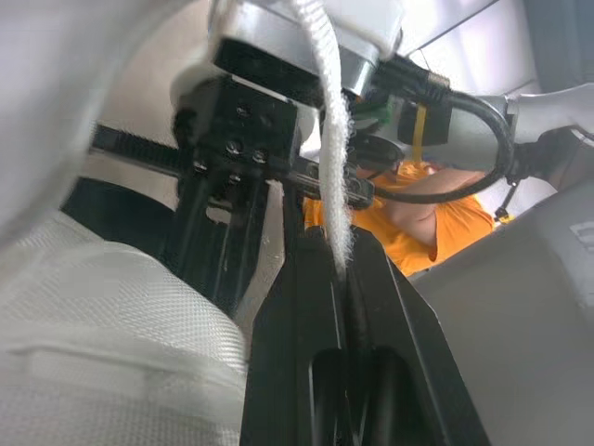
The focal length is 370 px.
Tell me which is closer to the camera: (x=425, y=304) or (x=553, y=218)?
(x=425, y=304)

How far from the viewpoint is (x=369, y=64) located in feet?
0.298

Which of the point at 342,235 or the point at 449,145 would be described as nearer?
the point at 342,235

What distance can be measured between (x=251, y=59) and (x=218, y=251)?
66mm

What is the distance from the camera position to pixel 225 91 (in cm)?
12.8

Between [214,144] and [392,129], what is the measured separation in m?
0.214

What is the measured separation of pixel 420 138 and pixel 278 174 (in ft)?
0.666

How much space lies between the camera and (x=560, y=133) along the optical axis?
275mm

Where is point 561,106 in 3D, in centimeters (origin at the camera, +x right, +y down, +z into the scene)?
(20.1, -8.7, 27.7)

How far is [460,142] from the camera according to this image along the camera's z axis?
0.295 m

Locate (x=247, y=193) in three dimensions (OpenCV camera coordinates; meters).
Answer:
(-0.019, -0.010, 0.137)

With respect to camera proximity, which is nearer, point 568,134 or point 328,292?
point 328,292

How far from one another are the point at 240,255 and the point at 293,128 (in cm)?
5.0

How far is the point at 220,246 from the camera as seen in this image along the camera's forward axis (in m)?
0.132

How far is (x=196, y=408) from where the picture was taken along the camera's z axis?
0.252 feet

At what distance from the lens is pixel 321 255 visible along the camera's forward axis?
72mm

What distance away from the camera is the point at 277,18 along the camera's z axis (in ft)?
0.289

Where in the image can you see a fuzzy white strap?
(333, 177)
